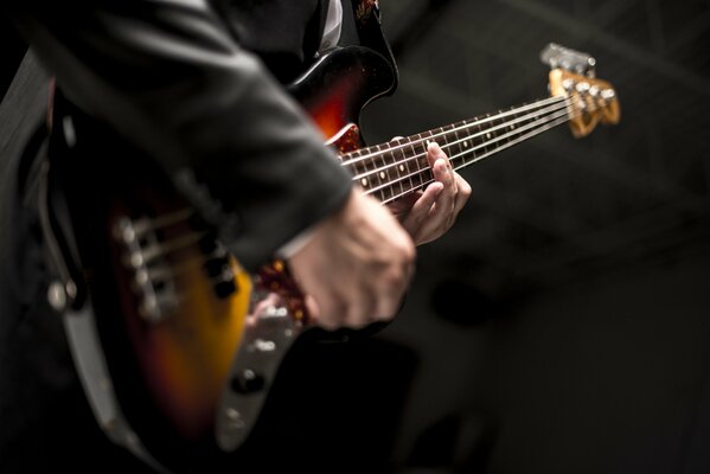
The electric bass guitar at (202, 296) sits 130 cm from the camera.
